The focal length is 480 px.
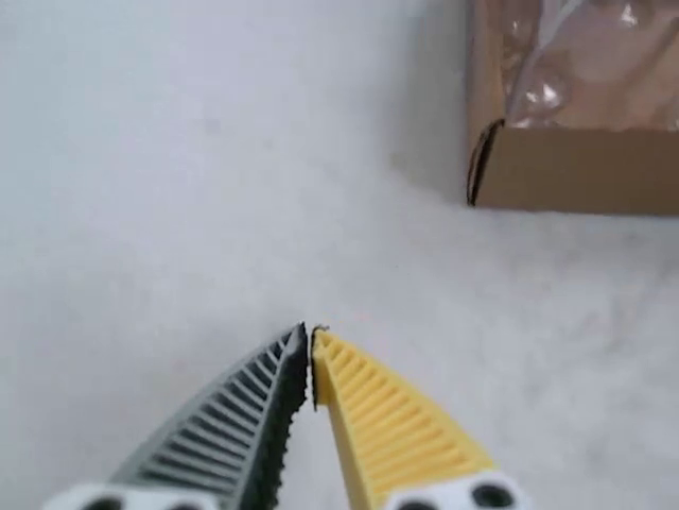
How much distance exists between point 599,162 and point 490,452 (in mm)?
107

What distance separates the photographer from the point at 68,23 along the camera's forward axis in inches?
12.56

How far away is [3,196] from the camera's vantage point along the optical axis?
0.245 m

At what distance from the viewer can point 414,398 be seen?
0.102m

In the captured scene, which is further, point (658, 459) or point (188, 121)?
point (188, 121)

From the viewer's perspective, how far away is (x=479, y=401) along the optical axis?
16.7 centimetres

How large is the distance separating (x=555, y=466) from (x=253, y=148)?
0.186 meters

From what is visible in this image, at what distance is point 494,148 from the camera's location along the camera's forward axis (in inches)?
6.72

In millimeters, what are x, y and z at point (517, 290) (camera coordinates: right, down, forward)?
(68, 13, 185)

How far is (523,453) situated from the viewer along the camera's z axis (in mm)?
157

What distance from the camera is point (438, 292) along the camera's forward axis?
0.618 ft

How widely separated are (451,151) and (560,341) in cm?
9.8

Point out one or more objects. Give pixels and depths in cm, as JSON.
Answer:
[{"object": "box", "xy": [584, 171], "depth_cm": 17.4}]

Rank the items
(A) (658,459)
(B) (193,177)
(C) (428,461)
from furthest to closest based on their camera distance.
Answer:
(B) (193,177), (A) (658,459), (C) (428,461)

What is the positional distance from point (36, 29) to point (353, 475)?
36.6 cm

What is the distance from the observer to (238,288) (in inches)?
7.88

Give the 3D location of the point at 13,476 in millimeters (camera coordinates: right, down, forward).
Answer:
(-119, 80, 174)

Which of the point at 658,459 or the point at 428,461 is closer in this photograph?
the point at 428,461
